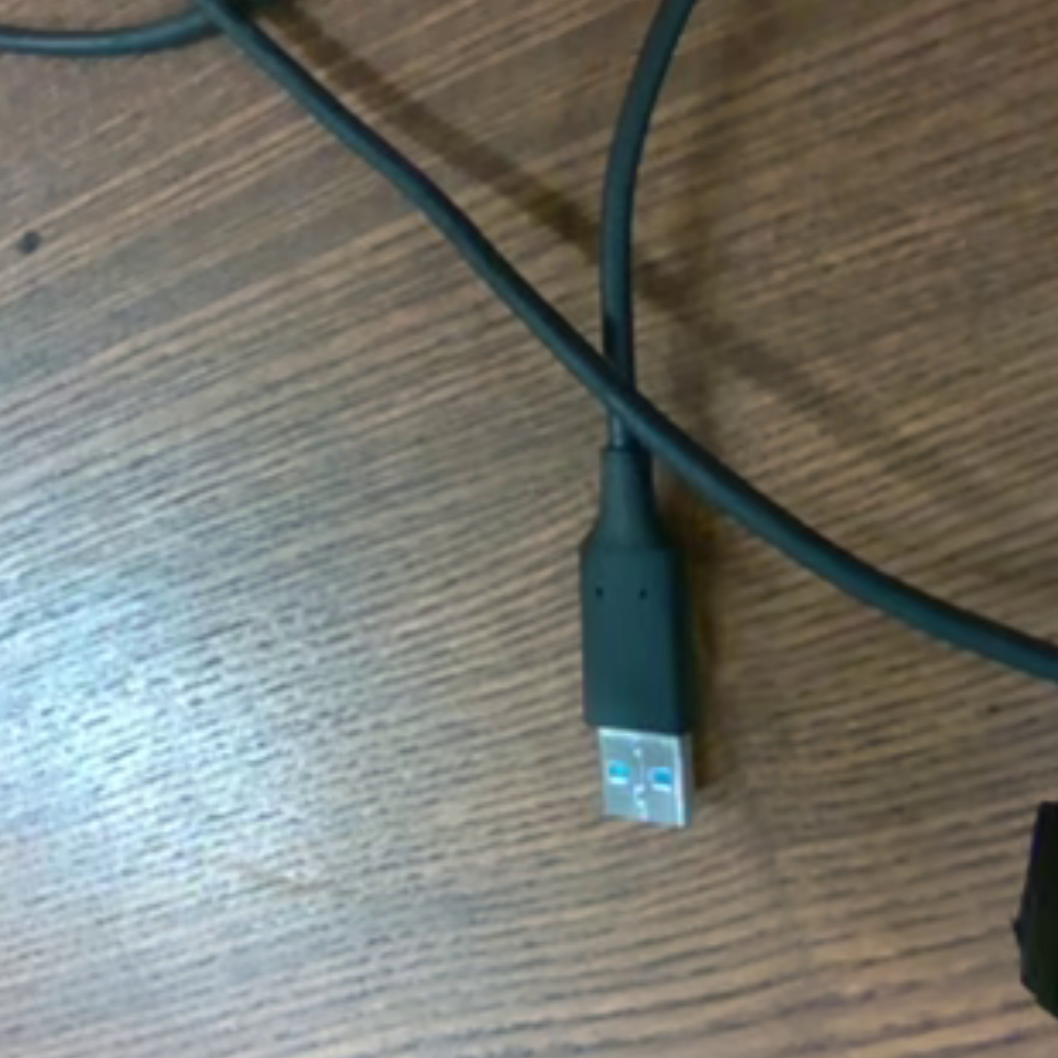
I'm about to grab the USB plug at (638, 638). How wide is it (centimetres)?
1.4cm
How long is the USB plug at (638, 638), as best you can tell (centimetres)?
4.8cm
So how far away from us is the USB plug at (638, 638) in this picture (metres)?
0.143m
